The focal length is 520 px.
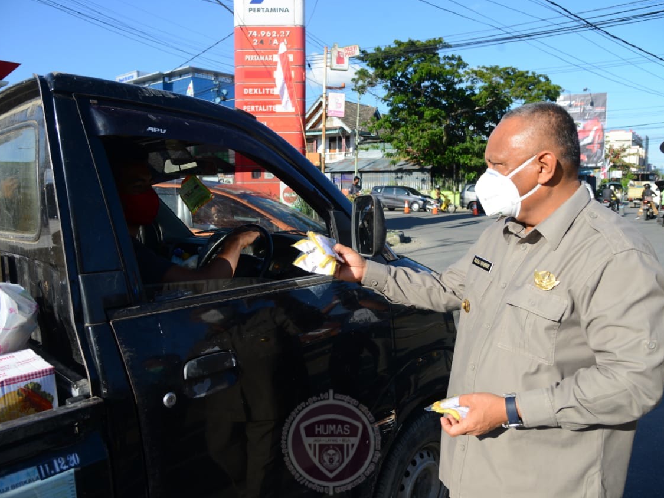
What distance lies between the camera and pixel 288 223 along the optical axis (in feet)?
8.93

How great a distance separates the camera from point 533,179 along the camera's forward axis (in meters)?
1.62

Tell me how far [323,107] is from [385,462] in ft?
58.3

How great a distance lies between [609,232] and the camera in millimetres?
1486

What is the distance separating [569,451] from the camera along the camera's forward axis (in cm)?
154

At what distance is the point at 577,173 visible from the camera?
5.31 feet

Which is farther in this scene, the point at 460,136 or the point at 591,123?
the point at 591,123

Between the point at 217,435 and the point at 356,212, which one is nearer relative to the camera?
the point at 217,435

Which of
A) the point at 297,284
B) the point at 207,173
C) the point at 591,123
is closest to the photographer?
the point at 297,284

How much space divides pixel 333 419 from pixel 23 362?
1.07m

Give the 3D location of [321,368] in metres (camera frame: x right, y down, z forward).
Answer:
(-0.04, 0.44, 1.92)

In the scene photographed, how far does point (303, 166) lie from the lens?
7.06 ft

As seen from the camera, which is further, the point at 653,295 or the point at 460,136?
the point at 460,136

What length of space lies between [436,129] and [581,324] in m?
31.1

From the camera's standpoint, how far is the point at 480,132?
3271 cm

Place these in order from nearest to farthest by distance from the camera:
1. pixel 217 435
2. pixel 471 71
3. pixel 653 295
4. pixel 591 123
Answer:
pixel 653 295 < pixel 217 435 < pixel 471 71 < pixel 591 123

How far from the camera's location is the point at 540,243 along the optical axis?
163cm

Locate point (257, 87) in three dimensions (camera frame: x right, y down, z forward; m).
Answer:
(-2.27, -4.95, 15.84)

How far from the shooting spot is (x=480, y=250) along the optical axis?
1954mm

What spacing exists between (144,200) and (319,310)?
3.14ft

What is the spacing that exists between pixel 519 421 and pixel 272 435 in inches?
31.9

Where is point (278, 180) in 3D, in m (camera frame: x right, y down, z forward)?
(-0.23, -0.30, 2.27)

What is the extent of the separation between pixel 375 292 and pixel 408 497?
98 centimetres
